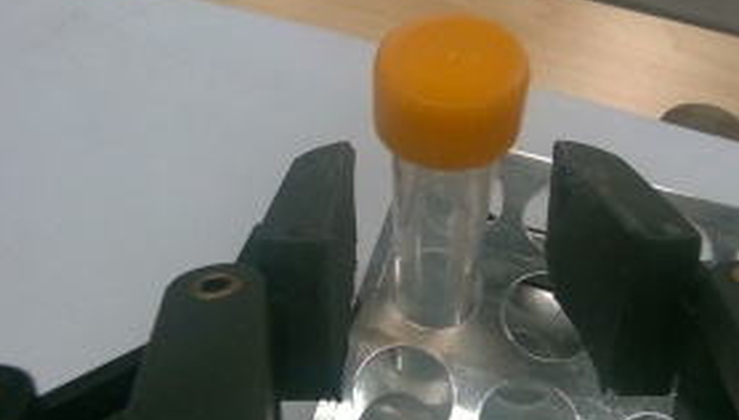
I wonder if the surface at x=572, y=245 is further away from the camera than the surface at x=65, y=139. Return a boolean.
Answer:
False
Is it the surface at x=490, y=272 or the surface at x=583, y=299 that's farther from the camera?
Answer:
The surface at x=490, y=272.
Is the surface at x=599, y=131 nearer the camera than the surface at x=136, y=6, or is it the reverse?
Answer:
The surface at x=599, y=131.
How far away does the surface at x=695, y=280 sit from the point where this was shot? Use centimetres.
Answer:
7.1 cm.
